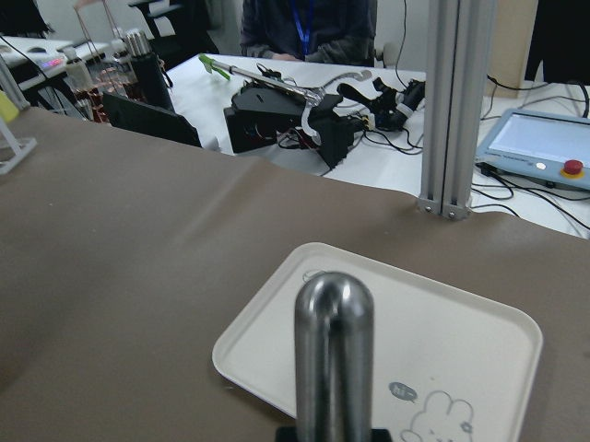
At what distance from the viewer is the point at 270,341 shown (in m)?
0.49

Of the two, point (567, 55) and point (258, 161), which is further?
point (567, 55)

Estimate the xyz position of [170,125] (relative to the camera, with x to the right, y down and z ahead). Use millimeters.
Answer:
(-279, -209, 945)

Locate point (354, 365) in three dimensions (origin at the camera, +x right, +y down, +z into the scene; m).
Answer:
(0.015, 0.037, 0.108)

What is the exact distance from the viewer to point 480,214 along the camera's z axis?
59.5cm

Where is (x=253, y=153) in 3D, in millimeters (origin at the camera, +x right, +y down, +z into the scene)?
(-103, -163, 1045)

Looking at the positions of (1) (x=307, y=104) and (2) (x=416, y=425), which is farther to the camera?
(1) (x=307, y=104)

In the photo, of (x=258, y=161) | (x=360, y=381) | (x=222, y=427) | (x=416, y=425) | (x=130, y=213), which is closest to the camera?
(x=360, y=381)

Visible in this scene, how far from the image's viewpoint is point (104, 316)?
0.56 metres

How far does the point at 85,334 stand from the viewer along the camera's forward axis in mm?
543

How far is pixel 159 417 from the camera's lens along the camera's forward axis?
44.1 cm

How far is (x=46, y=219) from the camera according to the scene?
2.499ft

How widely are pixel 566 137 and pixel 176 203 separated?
767 millimetres

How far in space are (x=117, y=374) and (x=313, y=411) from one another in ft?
1.48

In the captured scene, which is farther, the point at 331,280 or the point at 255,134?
the point at 255,134

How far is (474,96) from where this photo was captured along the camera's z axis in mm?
484

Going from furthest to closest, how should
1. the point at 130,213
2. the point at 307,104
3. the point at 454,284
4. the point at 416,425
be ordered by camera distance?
the point at 307,104
the point at 130,213
the point at 454,284
the point at 416,425

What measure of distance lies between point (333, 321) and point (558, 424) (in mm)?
386

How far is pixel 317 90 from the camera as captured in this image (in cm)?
88.4

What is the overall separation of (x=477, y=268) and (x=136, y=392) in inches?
16.68

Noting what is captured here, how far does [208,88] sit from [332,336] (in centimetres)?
139.9

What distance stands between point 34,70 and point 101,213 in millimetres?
1486

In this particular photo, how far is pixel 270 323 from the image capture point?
1.676 ft
